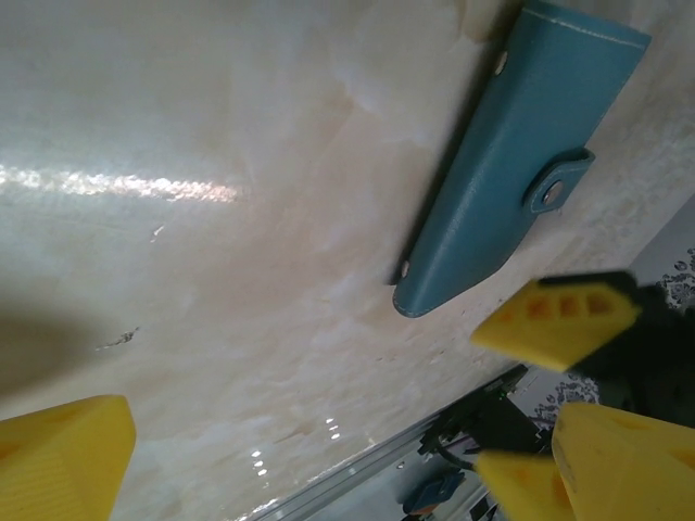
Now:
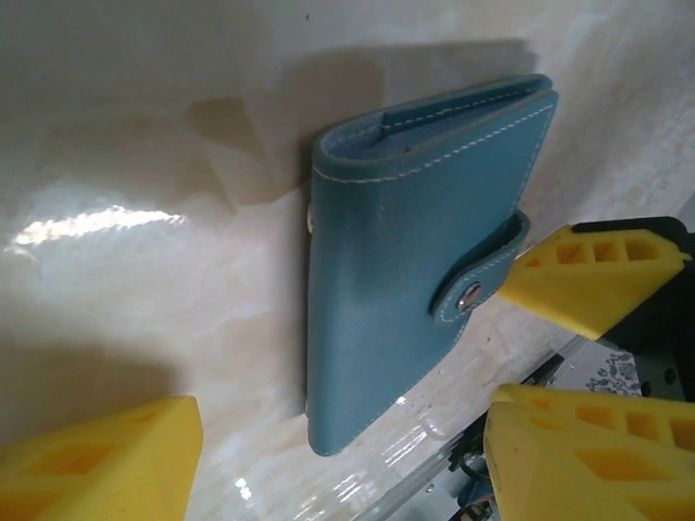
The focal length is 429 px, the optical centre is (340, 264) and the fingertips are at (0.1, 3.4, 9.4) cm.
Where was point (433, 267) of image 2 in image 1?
[545, 149]
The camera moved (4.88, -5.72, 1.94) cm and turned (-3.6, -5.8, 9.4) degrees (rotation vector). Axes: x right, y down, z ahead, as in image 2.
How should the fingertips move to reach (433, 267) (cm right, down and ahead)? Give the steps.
Same point in image 1: (545, 149)
Lens distortion: small
With the camera's turn undone = (545, 149) rotated by (3.6, 5.8, -9.4) degrees = (580, 74)
Parallax in y = 74 - 267 = -193 px
Pixels from centre = 74 - 264 = -190 px
Depth = (focal length * move down - pixels from centre * move ahead) / parallax = (429 * (-5.72) - (-190) * 1.94) / (-193) = (-2453.88 - (-368.6)) / (-193) = -2085.28 / (-193) = 10.8 cm
Right of the camera = (x - centre x) * depth / focal length = (433 - 340) * 10.8 / 429 = 2.3 cm
Down from the camera = (y - centre y) * depth / focal length = (267 - 264) * 10.8 / 429 = 0.1 cm
Offset = (right, down, depth) - fingertips = (2.3, 0.1, 10.8) - (0.1, 3.4, 9.4) = (2.2, -3.3, 1.4) cm
Between the fingers? no
